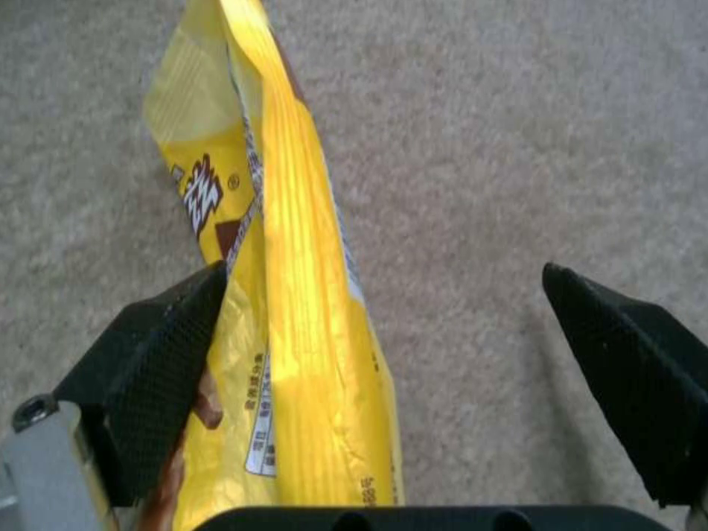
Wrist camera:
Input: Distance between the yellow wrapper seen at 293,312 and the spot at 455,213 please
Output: 9.4 centimetres
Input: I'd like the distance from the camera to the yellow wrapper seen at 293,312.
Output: 8.2 centimetres
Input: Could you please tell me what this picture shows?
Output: The picture shows a yellow plastic package with printed text lying on a greyish-brown, carpet-like surface, with the dark fingers of a gripper at the edges of the view.
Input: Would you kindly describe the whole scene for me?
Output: A shiny yellow package with a crimped end and printed lettering rests on a mottled greyish-brown surface that looks like carpet. Two black, textured gripper fingers reach in from the left and right, with the left one overlapping the package. The rest of the surface to the right of the package is bare apart from a soft shadow.
